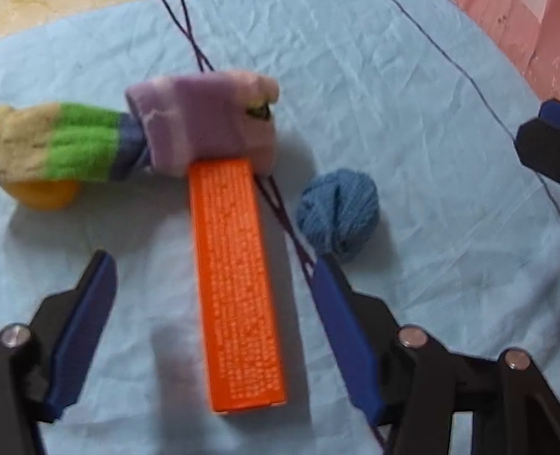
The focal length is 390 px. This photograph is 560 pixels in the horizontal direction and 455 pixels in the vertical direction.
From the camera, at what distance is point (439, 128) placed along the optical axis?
202 millimetres

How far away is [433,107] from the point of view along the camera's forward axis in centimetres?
20.8

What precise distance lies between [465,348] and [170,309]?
125mm

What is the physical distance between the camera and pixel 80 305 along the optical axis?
0.09m

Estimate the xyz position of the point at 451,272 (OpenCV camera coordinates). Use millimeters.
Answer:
(79, 23, 165)

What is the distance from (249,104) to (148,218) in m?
0.06

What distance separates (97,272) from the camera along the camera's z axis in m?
0.10

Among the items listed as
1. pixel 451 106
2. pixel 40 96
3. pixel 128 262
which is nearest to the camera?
pixel 128 262

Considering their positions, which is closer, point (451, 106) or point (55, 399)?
point (55, 399)

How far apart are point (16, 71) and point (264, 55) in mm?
147

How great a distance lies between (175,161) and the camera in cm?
13.4

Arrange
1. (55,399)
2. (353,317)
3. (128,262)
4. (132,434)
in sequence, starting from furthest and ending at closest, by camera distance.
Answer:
(128,262) → (132,434) → (353,317) → (55,399)

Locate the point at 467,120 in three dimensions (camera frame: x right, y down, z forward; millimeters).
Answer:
(117, -60, 210)

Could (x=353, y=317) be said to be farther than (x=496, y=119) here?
No

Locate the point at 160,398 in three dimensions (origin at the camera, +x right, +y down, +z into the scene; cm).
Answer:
(-4.0, 6.3, 12.4)

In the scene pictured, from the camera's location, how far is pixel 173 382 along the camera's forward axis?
127 mm

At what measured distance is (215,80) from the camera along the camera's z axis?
12.8 centimetres

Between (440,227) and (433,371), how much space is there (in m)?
0.11

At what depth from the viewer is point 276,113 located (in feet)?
0.61

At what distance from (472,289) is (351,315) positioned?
100mm

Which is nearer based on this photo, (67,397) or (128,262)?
(67,397)

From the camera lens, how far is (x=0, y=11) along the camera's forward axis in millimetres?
1172

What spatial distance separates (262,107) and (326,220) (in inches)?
1.97
